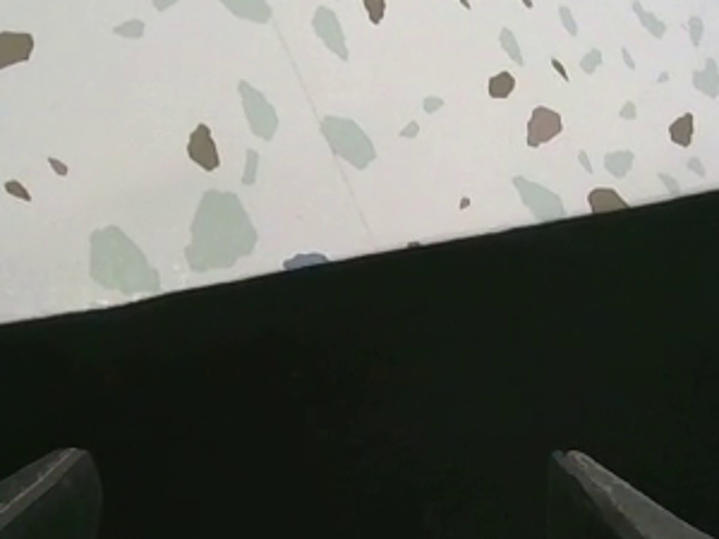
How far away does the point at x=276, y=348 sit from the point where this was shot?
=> 23.7cm
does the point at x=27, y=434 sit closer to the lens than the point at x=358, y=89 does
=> yep
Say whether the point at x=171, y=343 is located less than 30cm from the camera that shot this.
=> yep
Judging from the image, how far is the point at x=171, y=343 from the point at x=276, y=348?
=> 2.8cm
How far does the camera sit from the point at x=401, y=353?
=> 25.7cm
